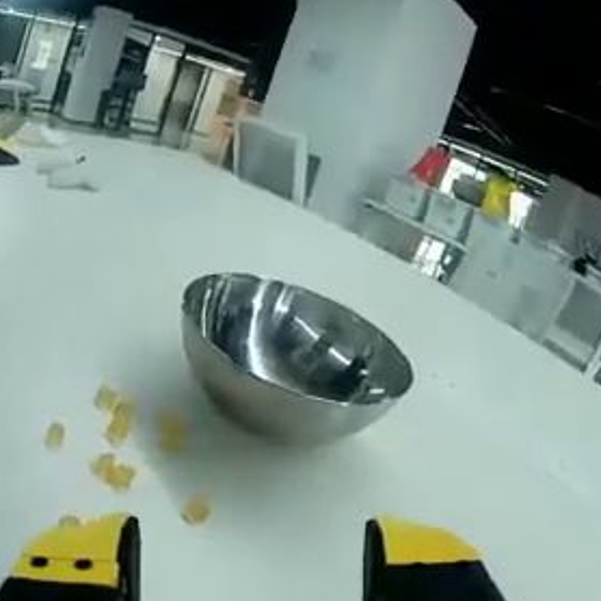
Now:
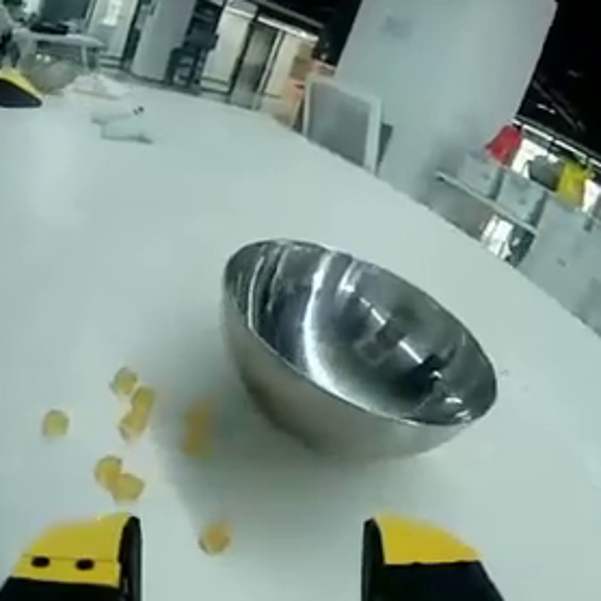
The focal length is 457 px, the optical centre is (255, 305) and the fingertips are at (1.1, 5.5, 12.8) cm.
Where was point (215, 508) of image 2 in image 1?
[192, 492]
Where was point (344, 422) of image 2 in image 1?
[291, 411]
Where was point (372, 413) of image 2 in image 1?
[314, 400]
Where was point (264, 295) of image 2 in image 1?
[214, 318]
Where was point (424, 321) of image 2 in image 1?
[346, 330]
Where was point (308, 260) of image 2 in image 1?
[246, 288]
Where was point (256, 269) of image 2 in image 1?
[205, 298]
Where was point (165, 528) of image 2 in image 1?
[155, 507]
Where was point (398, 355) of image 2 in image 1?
[329, 360]
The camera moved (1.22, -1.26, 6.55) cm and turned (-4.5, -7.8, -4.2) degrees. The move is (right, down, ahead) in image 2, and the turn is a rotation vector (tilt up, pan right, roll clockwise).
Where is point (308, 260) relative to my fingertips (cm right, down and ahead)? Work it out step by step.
In image 1: (246, 288)
Lens distortion: small
With the camera's turn undone = (246, 288) rotated by (4.5, 7.8, 4.2) degrees = (311, 253)
Shift in y = 253 - 260 = -7 px, too small to triangulate
Estimated depth: about 36.1 cm
Right of the camera = (x - centre x) * depth / focal length = (308 - 255) * 36.1 / 457 = 4.2 cm
Down from the camera = (y - centre y) * depth / focal length = (260 - 305) * 36.1 / 457 = -3.6 cm
From the fingertips = (right, down, depth) - fingertips = (4.2, -3.6, 36.1) - (1.1, 5.5, 12.8) = (3.1, -9.1, 23.3) cm
If I closed now, would that point be between the fingertips? no
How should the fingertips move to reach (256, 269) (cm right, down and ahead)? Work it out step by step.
In image 1: (205, 298)
Lens distortion: too large to triangulate
Estimated depth: about 32.6 cm
Right of the camera = (x - centre x) * depth / focal length = (256 - 255) * 32.6 / 457 = 0.1 cm
Down from the camera = (y - centre y) * depth / focal length = (269 - 305) * 32.6 / 457 = -2.6 cm
From the fingertips = (right, down, depth) - fingertips = (0.1, -2.6, 32.6) - (1.1, 5.5, 12.8) = (-1.0, -8.1, 19.8) cm
If I closed now, would that point be between the fingertips? no
